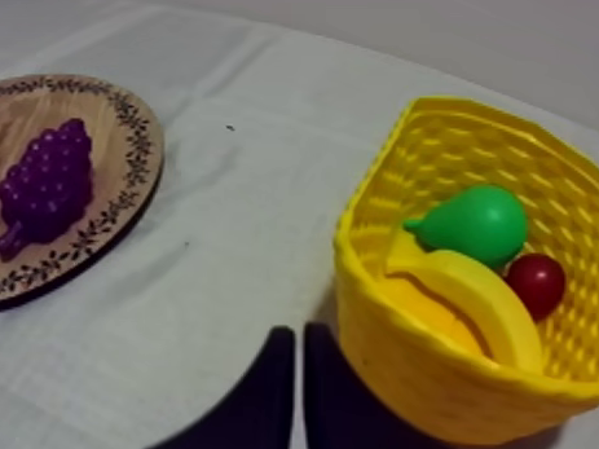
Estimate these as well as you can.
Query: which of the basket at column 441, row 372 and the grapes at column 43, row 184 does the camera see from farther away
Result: The grapes.
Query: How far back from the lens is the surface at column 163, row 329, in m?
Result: Approximately 0.30m.
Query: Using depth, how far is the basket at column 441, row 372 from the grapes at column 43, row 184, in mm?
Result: Approximately 279mm.
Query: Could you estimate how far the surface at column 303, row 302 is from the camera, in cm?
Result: Approximately 33cm.
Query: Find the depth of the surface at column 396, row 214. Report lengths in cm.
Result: Approximately 36cm.
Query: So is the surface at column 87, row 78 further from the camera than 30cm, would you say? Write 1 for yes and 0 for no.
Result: 1
